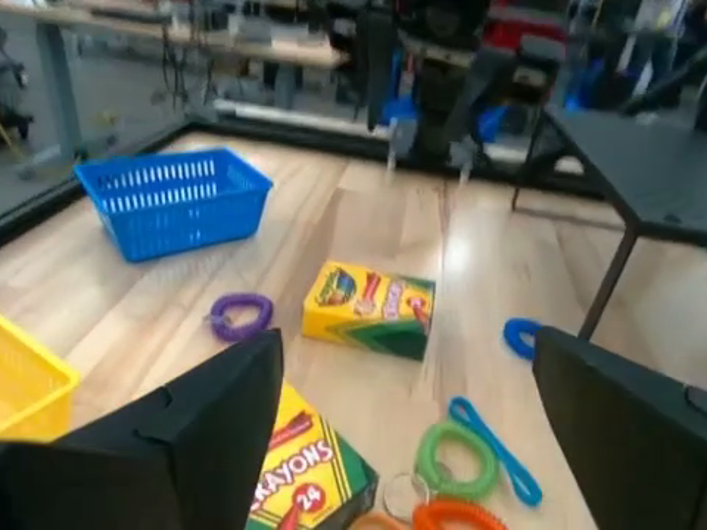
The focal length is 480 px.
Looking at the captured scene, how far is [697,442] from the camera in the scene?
0.059 metres

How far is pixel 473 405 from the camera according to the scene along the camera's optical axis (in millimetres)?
325

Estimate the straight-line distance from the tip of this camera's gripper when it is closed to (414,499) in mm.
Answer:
187

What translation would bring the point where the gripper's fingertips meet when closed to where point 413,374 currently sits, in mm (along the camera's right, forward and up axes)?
(30, 235, -60)

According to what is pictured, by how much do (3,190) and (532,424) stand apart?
2.640 m

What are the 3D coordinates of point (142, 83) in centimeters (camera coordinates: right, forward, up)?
(-168.1, 385.1, 145.1)

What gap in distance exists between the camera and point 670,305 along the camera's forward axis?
1.518 feet

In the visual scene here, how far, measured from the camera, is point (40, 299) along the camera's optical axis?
1.218 ft

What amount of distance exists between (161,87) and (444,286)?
3974 millimetres

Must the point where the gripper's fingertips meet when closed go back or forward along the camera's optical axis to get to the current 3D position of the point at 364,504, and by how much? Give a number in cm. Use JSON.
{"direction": "forward", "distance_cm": 13.4}

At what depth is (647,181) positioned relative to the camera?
351 mm

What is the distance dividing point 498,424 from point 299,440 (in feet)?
0.452

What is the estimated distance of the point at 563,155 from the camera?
2.122 feet

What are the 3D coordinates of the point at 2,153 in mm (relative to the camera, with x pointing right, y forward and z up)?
(-1860, 2574, 590)

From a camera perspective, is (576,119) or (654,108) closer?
(576,119)

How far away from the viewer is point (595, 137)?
0.448 m

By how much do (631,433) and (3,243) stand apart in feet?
1.638

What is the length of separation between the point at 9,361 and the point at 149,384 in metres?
0.077

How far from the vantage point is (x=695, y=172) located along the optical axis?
0.387 meters

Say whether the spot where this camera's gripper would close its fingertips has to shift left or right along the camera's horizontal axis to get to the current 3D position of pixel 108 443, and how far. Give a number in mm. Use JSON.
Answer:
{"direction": "left", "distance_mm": 45}

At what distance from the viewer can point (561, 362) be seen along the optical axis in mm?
91

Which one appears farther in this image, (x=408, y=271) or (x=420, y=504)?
(x=408, y=271)

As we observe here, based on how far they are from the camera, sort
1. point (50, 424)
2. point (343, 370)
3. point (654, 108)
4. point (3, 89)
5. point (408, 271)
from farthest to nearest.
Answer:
point (3, 89), point (654, 108), point (408, 271), point (343, 370), point (50, 424)

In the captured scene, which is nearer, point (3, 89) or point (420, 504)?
point (420, 504)

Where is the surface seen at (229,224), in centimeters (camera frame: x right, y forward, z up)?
(-11.8, 45.9, 3.9)

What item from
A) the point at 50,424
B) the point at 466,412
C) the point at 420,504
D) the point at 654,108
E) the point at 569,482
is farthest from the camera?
the point at 654,108

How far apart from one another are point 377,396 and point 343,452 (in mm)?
75
